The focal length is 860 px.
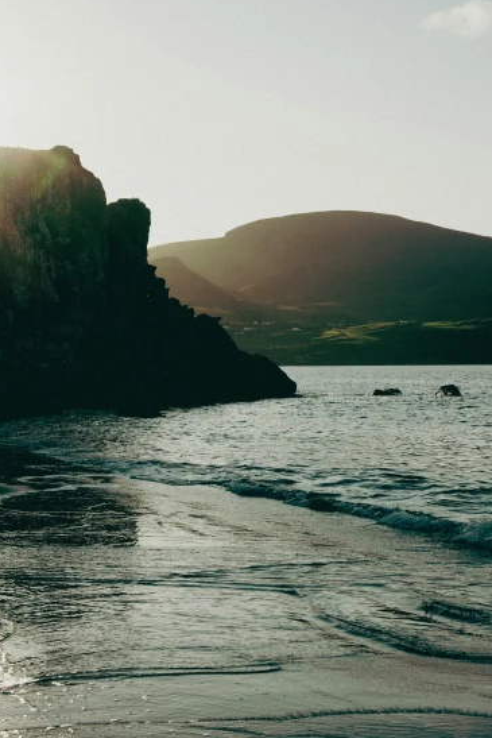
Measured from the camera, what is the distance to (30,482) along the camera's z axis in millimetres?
25434

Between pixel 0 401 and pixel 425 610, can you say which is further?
pixel 0 401

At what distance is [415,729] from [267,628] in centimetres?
330

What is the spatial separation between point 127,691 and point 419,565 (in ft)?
24.2

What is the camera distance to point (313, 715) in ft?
23.0

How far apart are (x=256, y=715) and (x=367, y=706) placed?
0.96 meters

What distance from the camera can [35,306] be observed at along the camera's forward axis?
73.2m

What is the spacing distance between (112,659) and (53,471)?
68.9ft

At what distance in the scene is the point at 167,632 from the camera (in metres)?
9.59

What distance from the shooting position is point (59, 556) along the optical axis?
14008 mm

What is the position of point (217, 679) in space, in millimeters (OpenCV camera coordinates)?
(-255, 2809, 7953)

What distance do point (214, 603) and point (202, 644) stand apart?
6.00 feet

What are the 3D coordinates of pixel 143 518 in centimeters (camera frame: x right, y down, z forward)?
(-219, 319, 1861)

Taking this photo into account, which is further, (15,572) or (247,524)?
(247,524)

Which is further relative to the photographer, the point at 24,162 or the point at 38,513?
the point at 24,162

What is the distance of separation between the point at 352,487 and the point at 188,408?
51.3 m

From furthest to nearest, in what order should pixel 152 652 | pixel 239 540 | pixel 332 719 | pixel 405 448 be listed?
pixel 405 448, pixel 239 540, pixel 152 652, pixel 332 719

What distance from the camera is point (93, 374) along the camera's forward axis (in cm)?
7587

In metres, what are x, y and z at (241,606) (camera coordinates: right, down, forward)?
(-0.05, 2.95, 10.85)

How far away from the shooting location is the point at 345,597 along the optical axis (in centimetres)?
1150

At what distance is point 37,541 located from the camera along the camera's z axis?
1533 centimetres

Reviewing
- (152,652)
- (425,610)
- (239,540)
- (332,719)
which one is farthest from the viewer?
(239,540)

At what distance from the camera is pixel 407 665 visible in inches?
334
